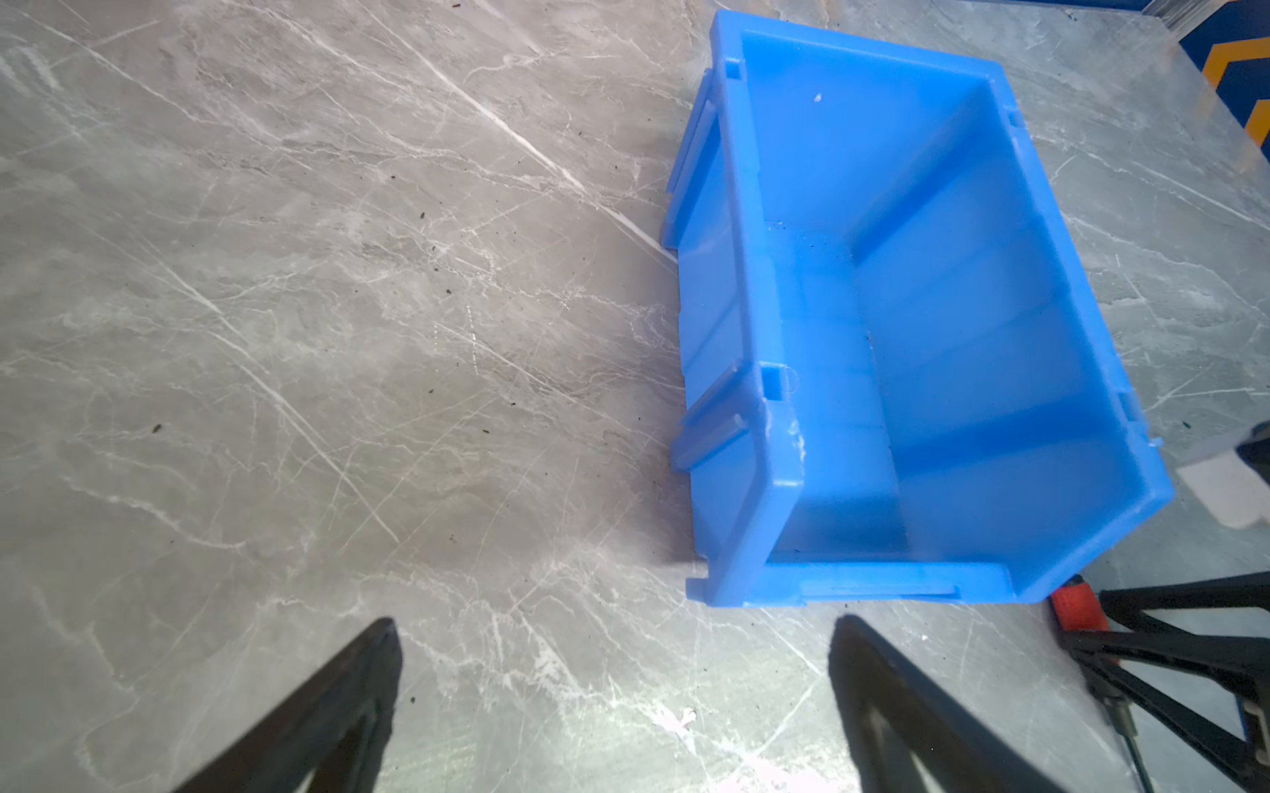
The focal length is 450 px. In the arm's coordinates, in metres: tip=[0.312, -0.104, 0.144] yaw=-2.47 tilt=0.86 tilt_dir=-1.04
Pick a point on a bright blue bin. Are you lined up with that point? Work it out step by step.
Bright blue bin: pixel (915, 447)
Going straight down, the gripper lands at: (572, 609)
Error right in the picture ≈ 0.188 m
Error up in the picture ≈ 0.076 m
Picture right, in the arm's axes = (cos(yaw), sin(yaw)) = (cos(-2.47), sin(-2.47)) = (-0.783, -0.622)
Picture up, in the arm's axes = (-sin(yaw), cos(yaw)) = (0.622, -0.783)
Move = error right × picture right + error up × picture up = 0.188 × (-0.783, -0.622) + 0.076 × (0.622, -0.783) = (-0.100, -0.176) m
New position = tip + move = (0.312, -0.104) + (-0.100, -0.176) = (0.212, -0.280) m
Length of the move = √((-0.100)² + (-0.176)²) = 0.202 m
Lined up (within 0.02 m)? 0.202 ≥ 0.02, so no
